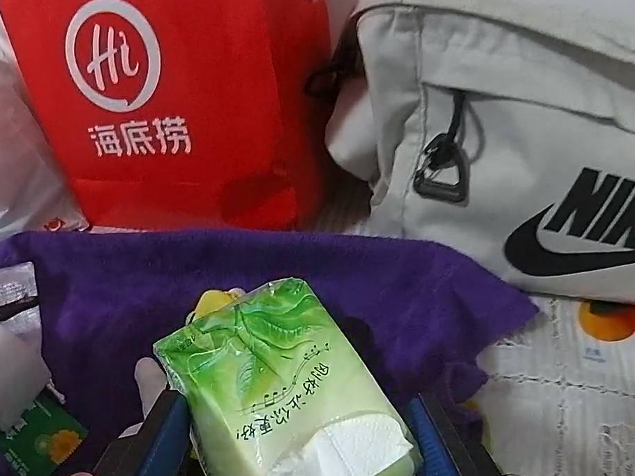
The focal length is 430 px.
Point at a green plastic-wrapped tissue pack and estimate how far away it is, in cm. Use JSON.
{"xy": [281, 414], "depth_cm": 10.7}
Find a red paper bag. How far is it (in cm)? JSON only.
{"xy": [176, 45], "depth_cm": 22.4}
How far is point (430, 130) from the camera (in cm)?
22.9
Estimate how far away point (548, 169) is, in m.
0.20
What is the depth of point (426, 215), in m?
0.25
